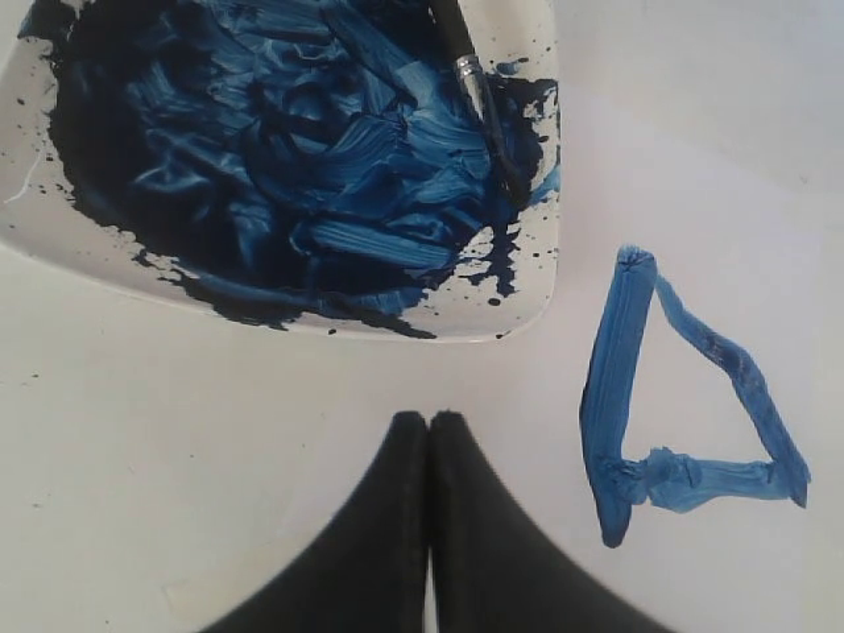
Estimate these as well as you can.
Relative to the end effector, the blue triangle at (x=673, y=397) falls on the right.
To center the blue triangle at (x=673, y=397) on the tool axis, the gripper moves 11 centimetres right and 8 centimetres down.
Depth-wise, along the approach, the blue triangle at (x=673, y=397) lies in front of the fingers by 16 centimetres.
